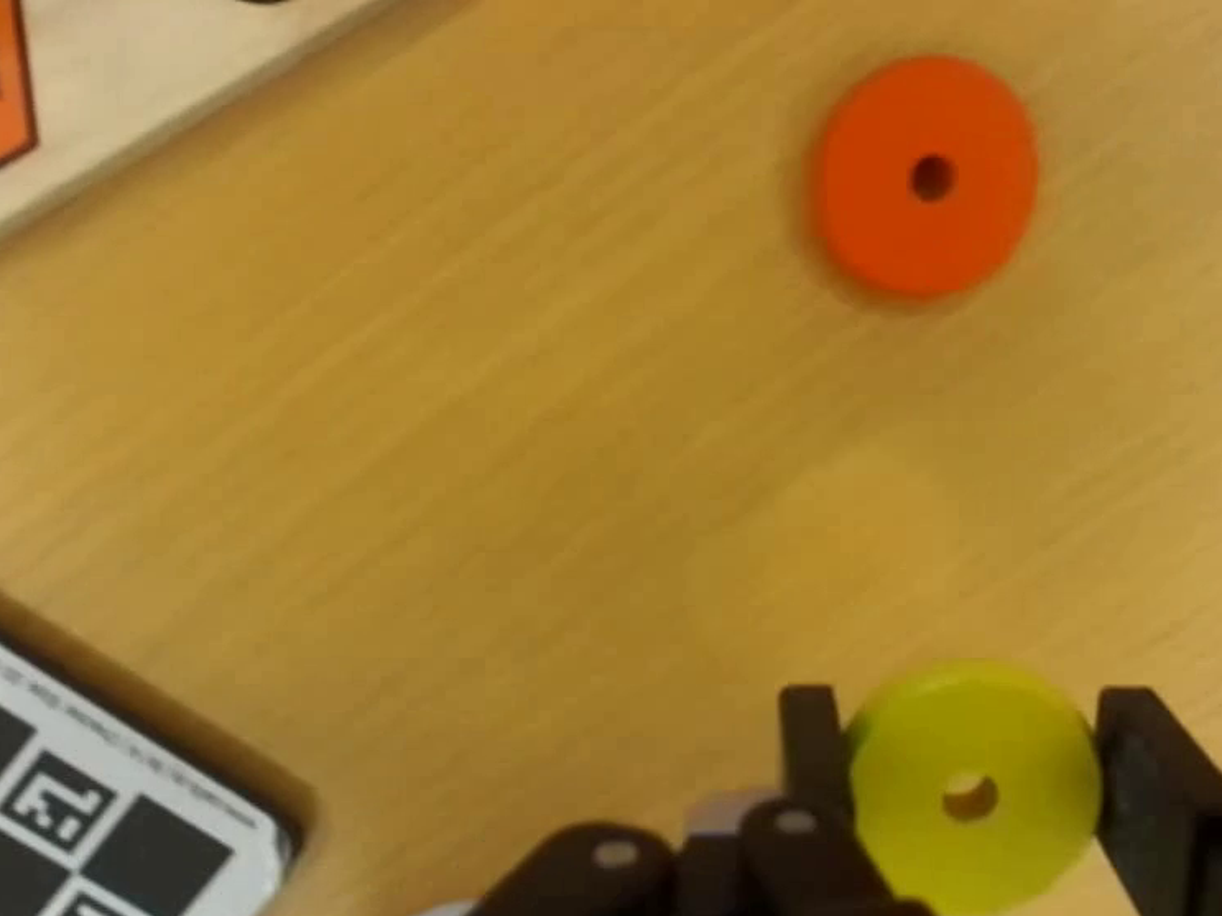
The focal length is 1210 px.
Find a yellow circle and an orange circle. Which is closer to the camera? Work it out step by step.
Yellow circle: at (971, 737), depth ≈ 16.2 cm
Orange circle: at (926, 166), depth ≈ 19.6 cm
Depths: 16.2 < 19.6
Closer: yellow circle
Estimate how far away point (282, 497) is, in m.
0.209
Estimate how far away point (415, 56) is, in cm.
18.9
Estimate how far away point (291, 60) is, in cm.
17.9
